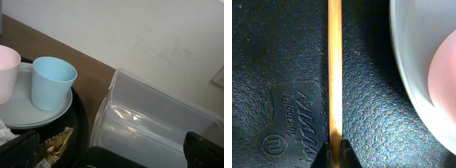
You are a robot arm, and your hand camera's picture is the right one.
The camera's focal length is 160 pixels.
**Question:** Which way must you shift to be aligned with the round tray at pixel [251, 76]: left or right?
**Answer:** left

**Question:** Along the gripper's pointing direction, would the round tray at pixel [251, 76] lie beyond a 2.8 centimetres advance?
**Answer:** no

